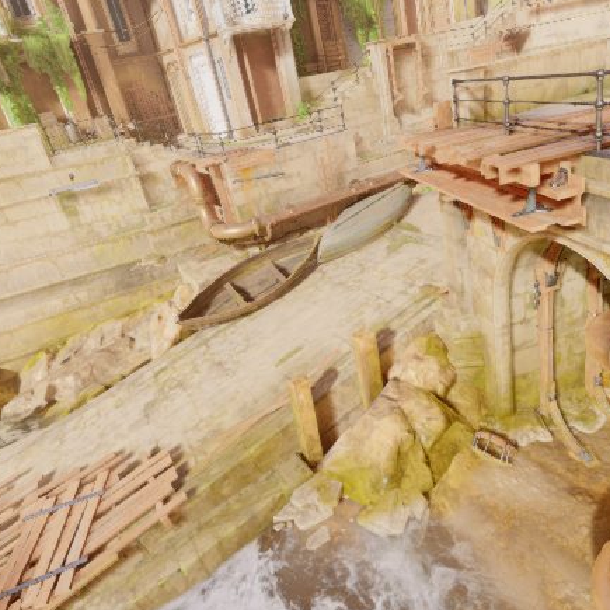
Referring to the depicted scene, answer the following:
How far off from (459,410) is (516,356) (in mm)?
1791

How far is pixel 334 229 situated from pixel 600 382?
8.84 metres

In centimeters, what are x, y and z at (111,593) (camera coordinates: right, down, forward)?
(-345, 515, 903)

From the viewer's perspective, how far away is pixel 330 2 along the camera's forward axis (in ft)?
75.7

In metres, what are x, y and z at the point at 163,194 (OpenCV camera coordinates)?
(-5.67, -4.57, 18.27)

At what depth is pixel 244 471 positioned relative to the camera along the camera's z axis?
10141 mm

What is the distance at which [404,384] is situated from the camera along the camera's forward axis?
10.5 meters

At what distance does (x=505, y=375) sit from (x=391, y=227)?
8035 mm

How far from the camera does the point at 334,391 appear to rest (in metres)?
10.6

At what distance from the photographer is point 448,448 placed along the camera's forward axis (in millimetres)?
9723

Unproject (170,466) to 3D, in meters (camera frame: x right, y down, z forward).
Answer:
(-2.91, 3.48, 10.60)

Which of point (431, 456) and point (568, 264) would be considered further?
point (431, 456)

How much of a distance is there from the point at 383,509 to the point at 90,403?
30.5 feet

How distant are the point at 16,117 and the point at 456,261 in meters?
20.1

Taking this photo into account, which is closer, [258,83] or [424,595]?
[424,595]

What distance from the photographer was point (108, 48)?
72.3 ft

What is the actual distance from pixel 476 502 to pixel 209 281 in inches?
397

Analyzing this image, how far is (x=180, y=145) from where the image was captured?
2328 cm

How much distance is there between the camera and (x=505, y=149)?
237 inches

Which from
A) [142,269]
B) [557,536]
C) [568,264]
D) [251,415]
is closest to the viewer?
[557,536]

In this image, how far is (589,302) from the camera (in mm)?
9141

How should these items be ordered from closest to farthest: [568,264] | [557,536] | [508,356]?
1. [557,536]
2. [568,264]
3. [508,356]
